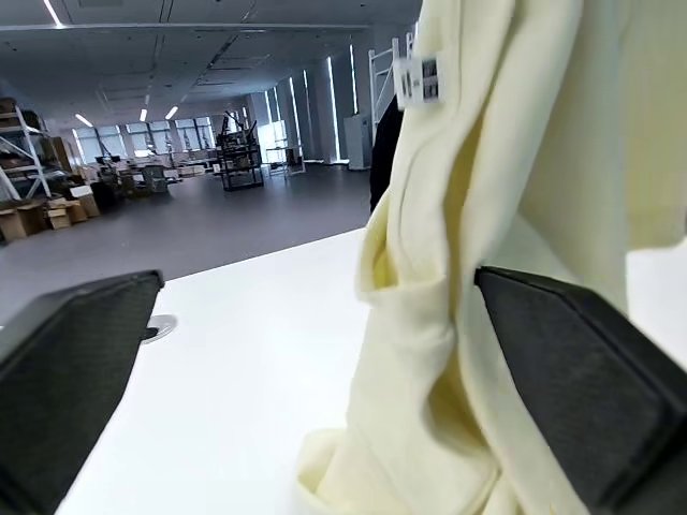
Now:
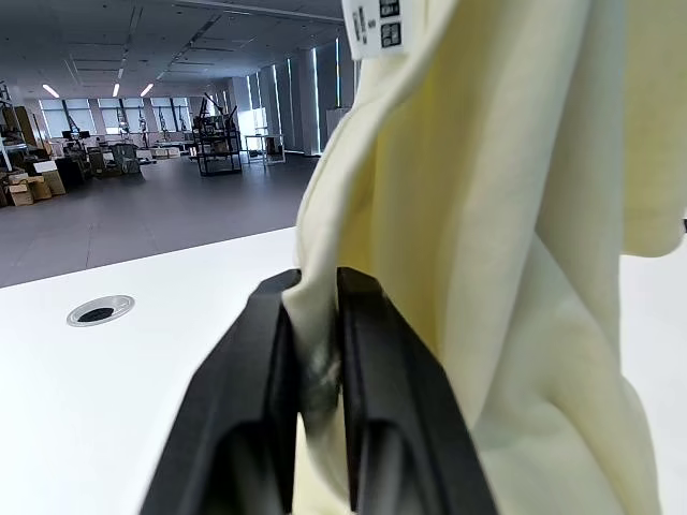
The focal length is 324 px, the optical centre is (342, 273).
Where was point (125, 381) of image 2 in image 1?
[177, 399]
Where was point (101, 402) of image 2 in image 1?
[158, 421]
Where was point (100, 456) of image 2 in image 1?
[162, 473]
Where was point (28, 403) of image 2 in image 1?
hidden
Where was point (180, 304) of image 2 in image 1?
[221, 321]
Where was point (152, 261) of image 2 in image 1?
[191, 280]
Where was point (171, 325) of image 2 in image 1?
[214, 343]
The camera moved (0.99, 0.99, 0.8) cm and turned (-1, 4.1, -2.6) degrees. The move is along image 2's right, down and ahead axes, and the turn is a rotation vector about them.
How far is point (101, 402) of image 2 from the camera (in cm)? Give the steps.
In image 1: (158, 421)
Lens distortion: small
Without the rotation = (158, 421) rotated by (1, -4.1, 2.6) degrees = (121, 411)
Shift in x = 121 - 101 = 20 px
Pixels from centre = 121 - 342 = -221 px
Depth = (focal length * move right - pixels from centre * move ahead) / shift = (324 * 0.99 - (-221) * 0.8) / 20 = (320.76 - (-176.8)) / 20 = 497.56 / 20 = 24.9 cm
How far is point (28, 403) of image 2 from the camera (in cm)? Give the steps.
In image 1: hidden, so can't triangulate
Depth by eye: about 24.3 cm
